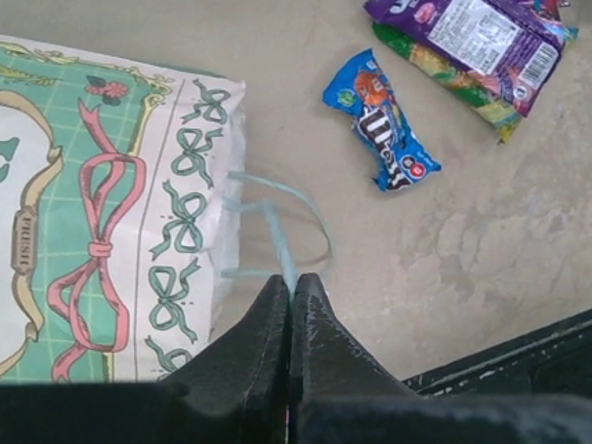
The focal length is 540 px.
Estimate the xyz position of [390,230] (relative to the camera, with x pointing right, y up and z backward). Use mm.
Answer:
(84, -7, -471)

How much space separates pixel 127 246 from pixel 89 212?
2.0 cm

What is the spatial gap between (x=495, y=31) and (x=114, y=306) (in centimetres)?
36.6

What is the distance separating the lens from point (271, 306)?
11.9 centimetres

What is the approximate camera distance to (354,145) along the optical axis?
458 millimetres

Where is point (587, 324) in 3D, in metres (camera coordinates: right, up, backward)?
(0.297, -0.105, -0.536)

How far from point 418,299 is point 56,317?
1.123 feet

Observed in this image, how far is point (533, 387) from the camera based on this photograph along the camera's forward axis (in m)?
0.52

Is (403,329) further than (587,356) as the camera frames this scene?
No

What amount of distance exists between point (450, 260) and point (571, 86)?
22.2 cm

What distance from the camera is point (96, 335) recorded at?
8.22 inches

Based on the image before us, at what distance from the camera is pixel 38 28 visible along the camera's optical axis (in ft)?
1.26

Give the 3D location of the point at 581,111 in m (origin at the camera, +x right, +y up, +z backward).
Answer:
(0.291, 0.112, -0.525)

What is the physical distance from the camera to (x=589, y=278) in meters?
0.54

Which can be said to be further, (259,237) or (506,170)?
(506,170)

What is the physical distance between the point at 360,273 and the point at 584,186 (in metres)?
0.26

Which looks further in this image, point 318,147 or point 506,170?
point 506,170

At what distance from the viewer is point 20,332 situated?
0.21m

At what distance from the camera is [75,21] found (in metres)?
0.39

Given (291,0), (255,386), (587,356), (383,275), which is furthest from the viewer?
(587,356)

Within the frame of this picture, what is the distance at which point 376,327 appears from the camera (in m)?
0.47

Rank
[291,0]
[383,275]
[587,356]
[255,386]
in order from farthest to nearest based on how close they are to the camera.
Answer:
1. [587,356]
2. [383,275]
3. [291,0]
4. [255,386]

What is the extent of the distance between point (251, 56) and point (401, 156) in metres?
0.15
